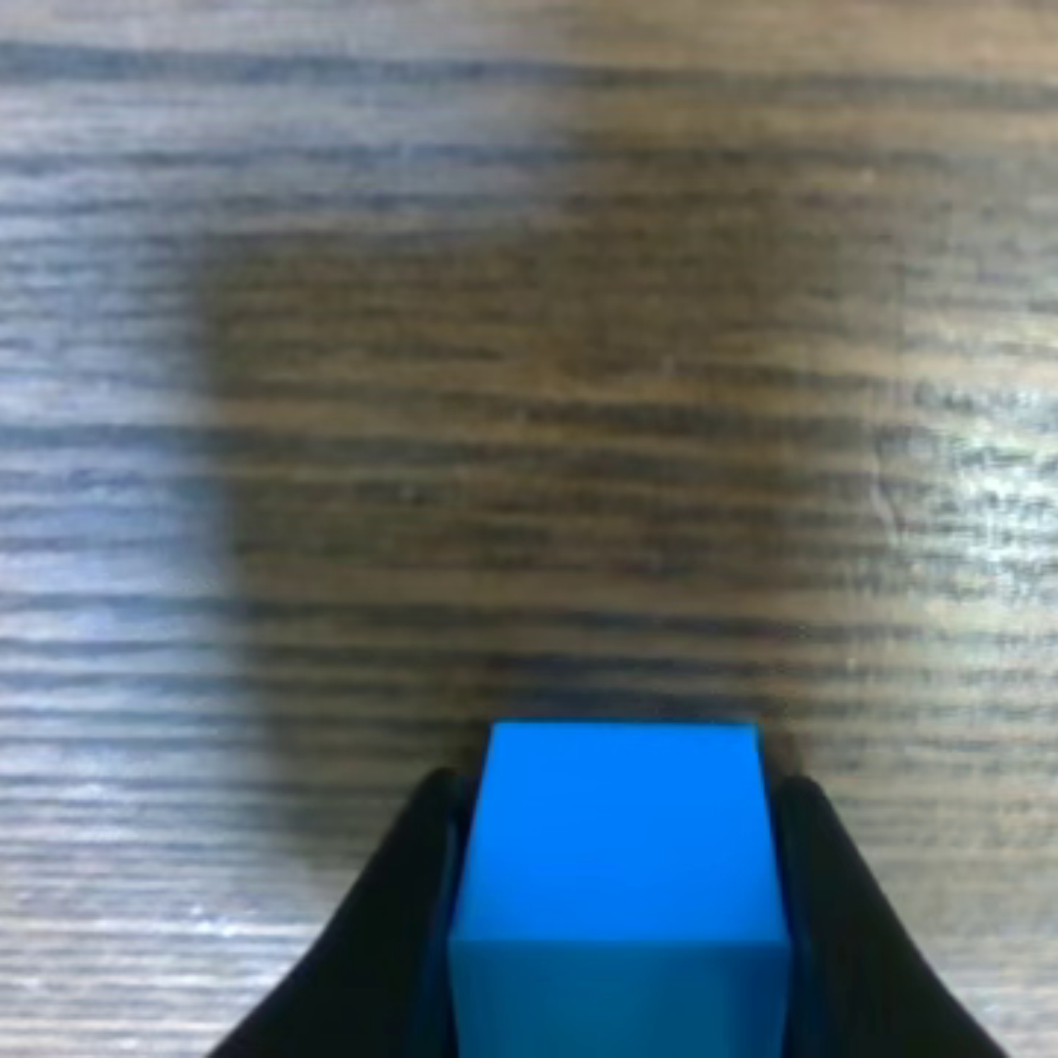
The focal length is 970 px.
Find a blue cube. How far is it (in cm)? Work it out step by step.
Location: (618, 950)
Edges: (462, 890), (777, 890)
Size in pixels = 777 - 462 = 315 px
Real size ~ 2.4 cm
Depth = focal length * real size / size in pixels = 970 * 2.4 / 315 = 7.4 cm
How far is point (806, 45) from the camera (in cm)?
7.0
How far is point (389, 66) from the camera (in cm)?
7.1
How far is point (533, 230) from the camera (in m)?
0.075
